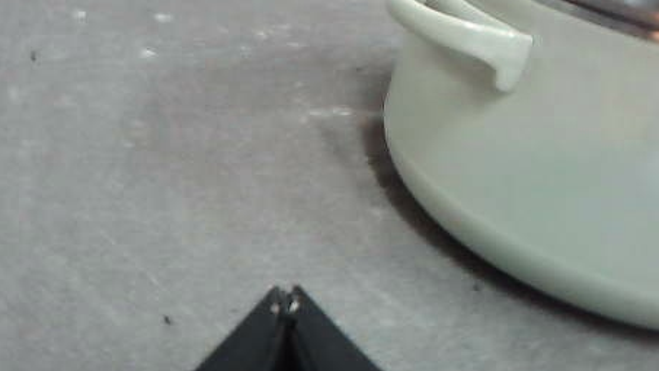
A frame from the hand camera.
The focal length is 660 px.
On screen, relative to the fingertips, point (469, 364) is lower.
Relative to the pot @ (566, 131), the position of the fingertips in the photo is lower.
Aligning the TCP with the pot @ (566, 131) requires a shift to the right.
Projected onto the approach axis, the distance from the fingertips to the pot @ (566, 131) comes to 12.9 cm.
